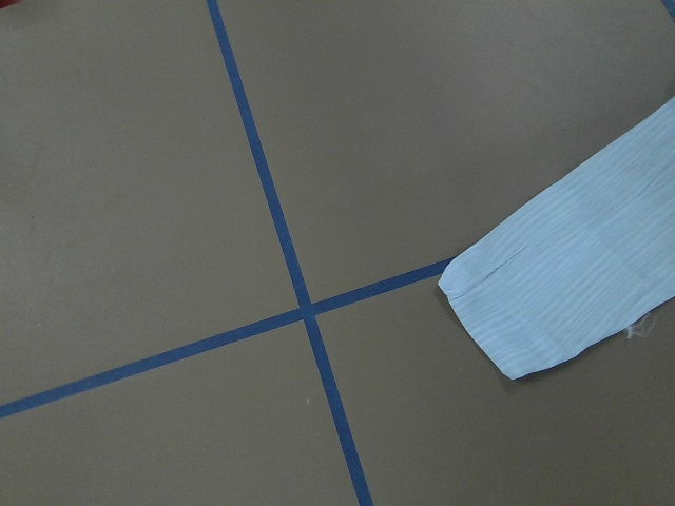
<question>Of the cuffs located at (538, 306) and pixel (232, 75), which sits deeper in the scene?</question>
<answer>The farther one is pixel (232, 75).</answer>
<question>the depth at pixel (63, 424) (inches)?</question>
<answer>15.5 in, roughly.</answer>
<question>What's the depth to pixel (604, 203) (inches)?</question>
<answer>Approximately 15.9 in.</answer>
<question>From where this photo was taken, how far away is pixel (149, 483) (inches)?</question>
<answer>14.9 in or so.</answer>
